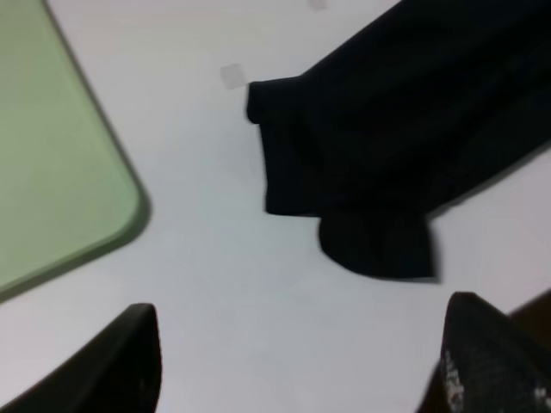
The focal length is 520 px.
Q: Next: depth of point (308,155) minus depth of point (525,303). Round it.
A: 0.06 m
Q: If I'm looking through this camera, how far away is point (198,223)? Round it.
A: 0.41 m
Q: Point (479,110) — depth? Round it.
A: 0.45 m
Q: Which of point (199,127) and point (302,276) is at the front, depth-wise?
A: Point (302,276)
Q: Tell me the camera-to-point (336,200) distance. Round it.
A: 0.41 m
